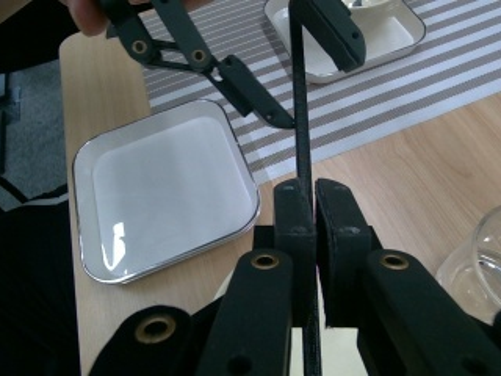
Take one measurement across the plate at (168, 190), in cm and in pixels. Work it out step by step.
Real size: about 15.4 cm
Edge pixels: (78, 223), (242, 156)
Size in pixels = sqrt((242 - 78)^2 + (223 - 156)^2) = 177 px
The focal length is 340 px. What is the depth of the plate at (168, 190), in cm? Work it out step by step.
Distance from the camera = focal length * real size / size in pixels = 340 * 15.4 / 177 = 29.6 cm
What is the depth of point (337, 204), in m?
0.090
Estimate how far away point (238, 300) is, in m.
0.060
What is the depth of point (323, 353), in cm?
21.5
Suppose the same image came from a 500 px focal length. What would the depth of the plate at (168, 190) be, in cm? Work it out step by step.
Distance from the camera = focal length * real size / size in pixels = 500 * 15.4 / 177 = 43.5 cm
